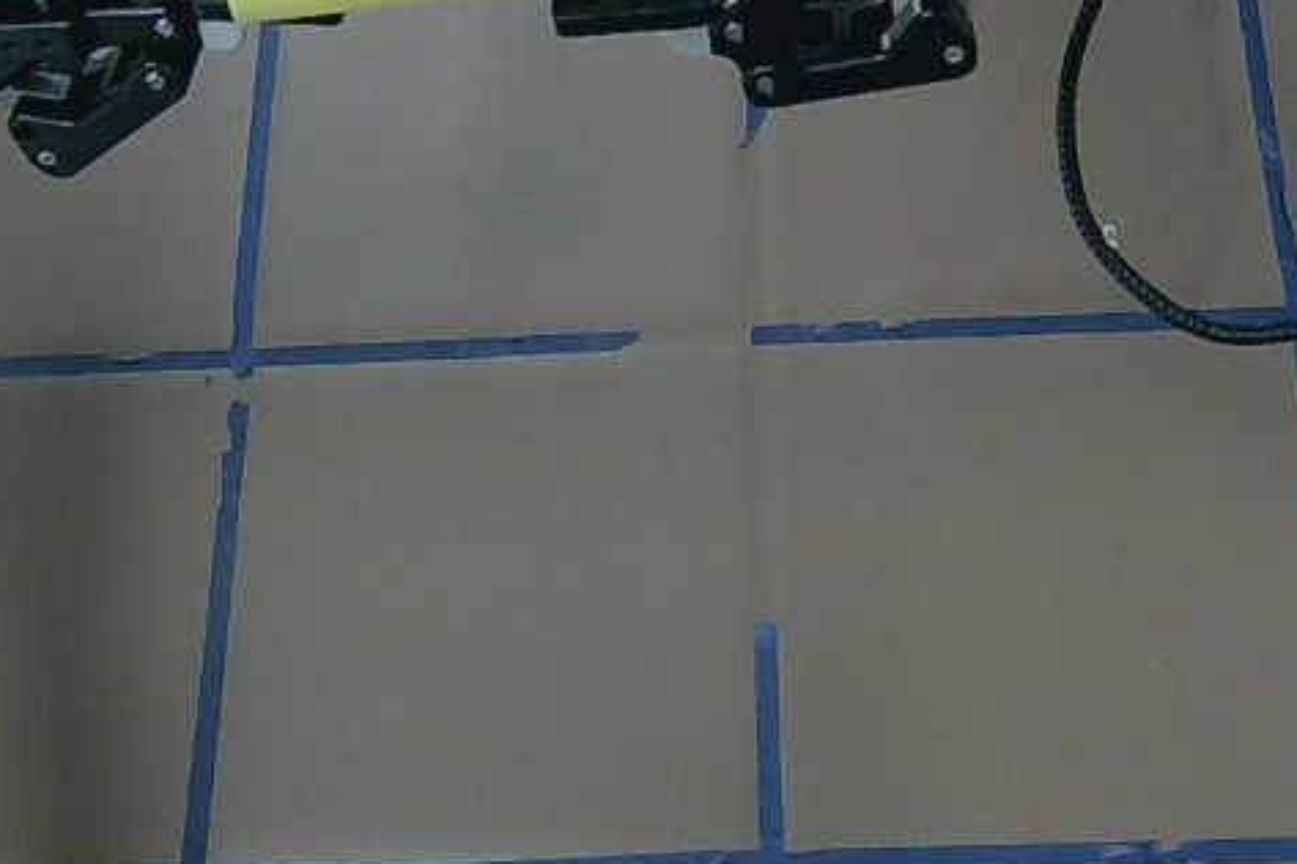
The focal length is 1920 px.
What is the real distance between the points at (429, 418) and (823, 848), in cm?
26.2
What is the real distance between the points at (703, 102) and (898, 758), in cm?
33.5
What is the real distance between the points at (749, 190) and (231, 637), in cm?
31.5
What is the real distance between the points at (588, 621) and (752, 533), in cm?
8.1
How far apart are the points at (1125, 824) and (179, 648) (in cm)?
41.0
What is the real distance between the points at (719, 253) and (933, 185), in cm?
10.7
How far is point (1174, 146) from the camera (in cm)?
91.1
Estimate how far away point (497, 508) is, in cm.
85.8
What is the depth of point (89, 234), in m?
0.927
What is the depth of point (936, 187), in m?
0.908
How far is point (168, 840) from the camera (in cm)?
80.2
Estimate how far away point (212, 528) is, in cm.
86.1
